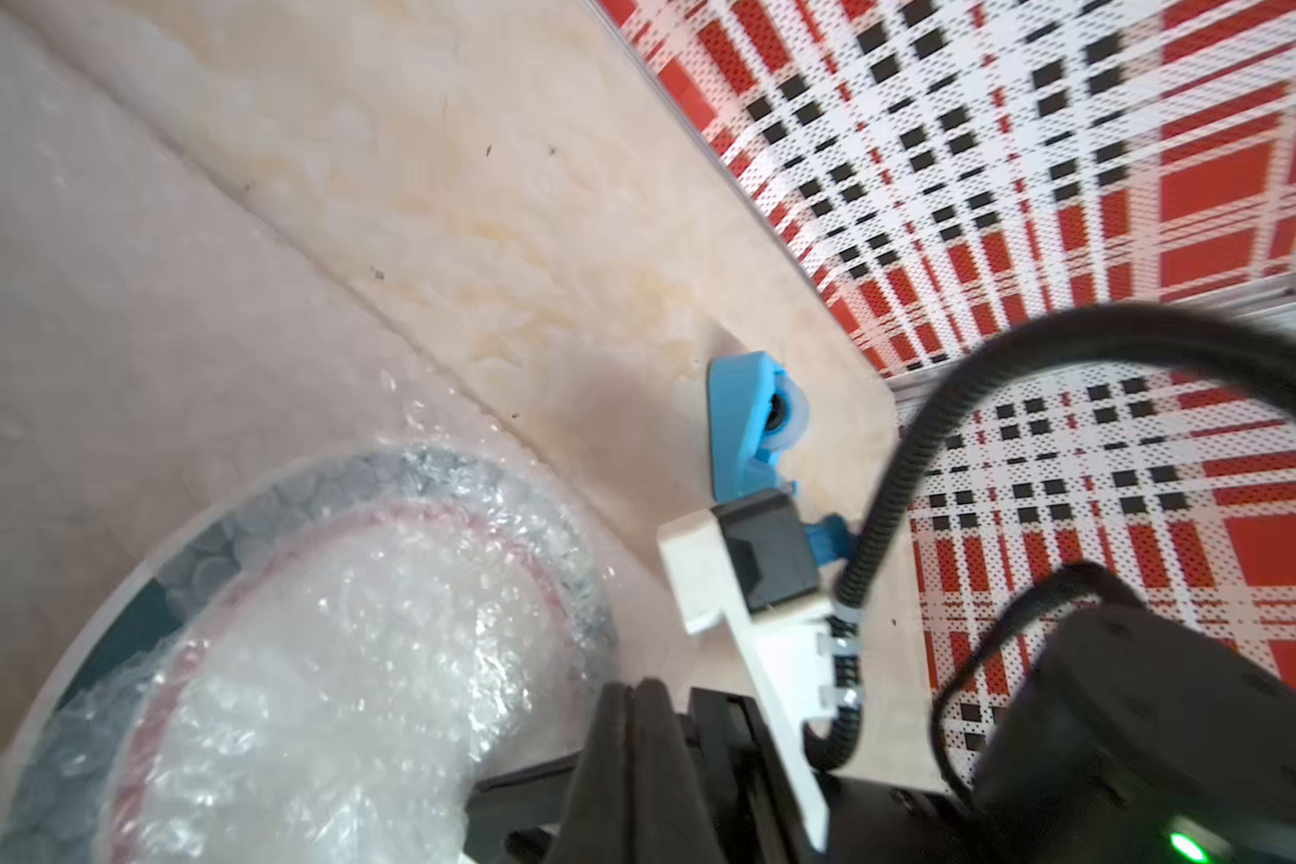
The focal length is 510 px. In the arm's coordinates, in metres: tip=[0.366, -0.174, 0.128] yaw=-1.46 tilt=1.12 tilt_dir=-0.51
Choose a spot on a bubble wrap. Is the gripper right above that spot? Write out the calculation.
Bubble wrap: at (390, 657)
Where the gripper would land: (359, 673)
Offset right in the picture: about 0.009 m
Offset up in the picture: about 0.004 m
Picture right, in the arm's axes = (cos(yaw), sin(yaw)) = (cos(-1.46), sin(-1.46)) = (0.111, -0.994)
Picture up, in the arm's axes = (-sin(yaw), cos(yaw)) = (0.994, 0.111)
Move = offset right * picture right + offset up * picture up = 0.009 * (0.111, -0.994) + 0.004 * (0.994, 0.111) = (0.005, -0.009) m
Goal = tip + move = (0.366, -0.174) + (0.005, -0.009) = (0.371, -0.183) m
Length of the move = sqrt(0.005^2 + (-0.009)^2) = 0.010 m
Lined up (within 0.02 m)? 0.010 < 0.02, so yes
